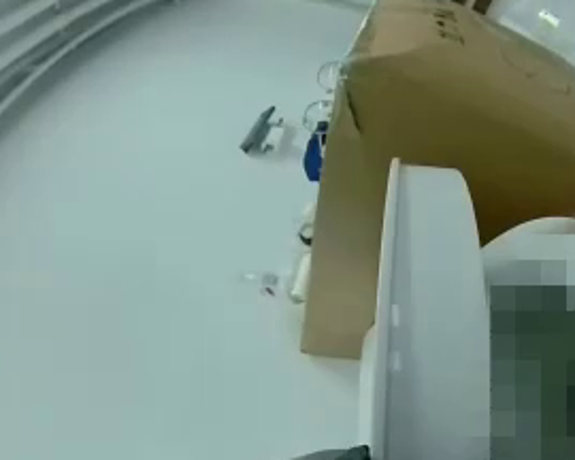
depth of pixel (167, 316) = 101cm
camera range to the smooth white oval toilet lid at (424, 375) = 9cm
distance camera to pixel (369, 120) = 34cm
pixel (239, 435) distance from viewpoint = 78cm
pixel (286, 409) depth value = 82cm
